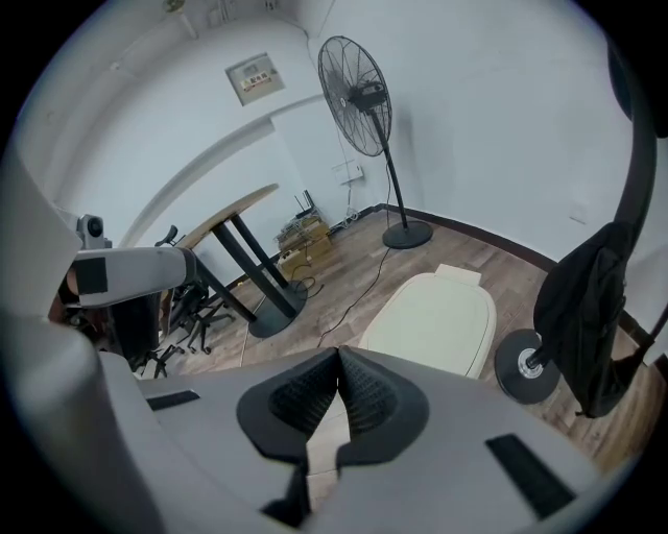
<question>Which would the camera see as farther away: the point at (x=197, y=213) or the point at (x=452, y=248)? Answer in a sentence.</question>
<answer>Between the point at (x=197, y=213) and the point at (x=452, y=248), the one lying at greater depth is the point at (x=197, y=213).</answer>
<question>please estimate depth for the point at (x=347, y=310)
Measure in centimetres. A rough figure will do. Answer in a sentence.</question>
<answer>The point at (x=347, y=310) appears at a camera distance of 98 cm.</answer>
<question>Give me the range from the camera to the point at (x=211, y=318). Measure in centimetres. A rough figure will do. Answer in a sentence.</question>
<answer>Looking through the camera, the point at (x=211, y=318) is about 141 cm away.</answer>
